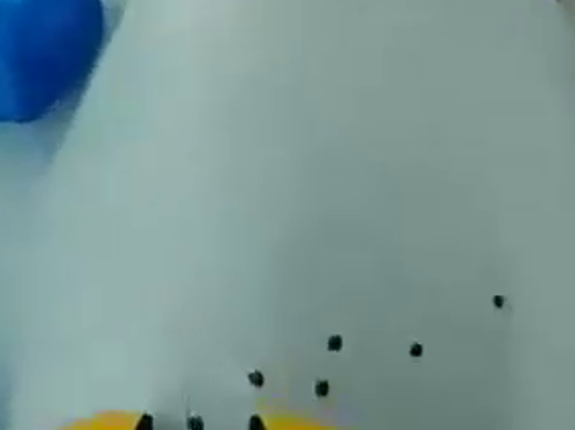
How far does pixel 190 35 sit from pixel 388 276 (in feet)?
0.536

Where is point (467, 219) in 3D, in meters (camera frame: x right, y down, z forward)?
(0.080, 0.002, 0.178)

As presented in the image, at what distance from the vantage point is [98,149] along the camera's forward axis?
6.92 inches

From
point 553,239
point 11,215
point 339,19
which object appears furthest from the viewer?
point 339,19

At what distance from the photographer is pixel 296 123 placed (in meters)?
0.193

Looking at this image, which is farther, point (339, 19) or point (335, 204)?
point (339, 19)

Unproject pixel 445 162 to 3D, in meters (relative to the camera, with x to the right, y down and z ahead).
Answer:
(0.075, -0.024, 0.192)

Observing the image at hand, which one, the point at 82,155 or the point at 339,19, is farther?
the point at 339,19

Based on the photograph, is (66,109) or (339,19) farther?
(339,19)

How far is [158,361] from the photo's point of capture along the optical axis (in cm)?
13.5

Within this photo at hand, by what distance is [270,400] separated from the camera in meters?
0.134

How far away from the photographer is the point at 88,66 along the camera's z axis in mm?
203

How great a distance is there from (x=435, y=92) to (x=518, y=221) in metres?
0.080

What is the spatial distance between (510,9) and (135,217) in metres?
0.318

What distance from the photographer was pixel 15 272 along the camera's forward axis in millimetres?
143

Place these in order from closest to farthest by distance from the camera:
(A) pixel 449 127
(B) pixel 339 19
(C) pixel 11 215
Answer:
(C) pixel 11 215
(A) pixel 449 127
(B) pixel 339 19

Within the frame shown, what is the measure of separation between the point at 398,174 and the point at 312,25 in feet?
0.354

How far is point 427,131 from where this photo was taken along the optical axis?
7.87 inches

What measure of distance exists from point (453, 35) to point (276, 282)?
20.2cm

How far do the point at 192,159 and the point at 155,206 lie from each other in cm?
2.7

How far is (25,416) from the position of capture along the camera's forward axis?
117mm

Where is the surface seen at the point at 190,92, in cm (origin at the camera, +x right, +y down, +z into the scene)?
(-4.5, -5.9, 19.7)

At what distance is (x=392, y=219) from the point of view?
0.174 meters
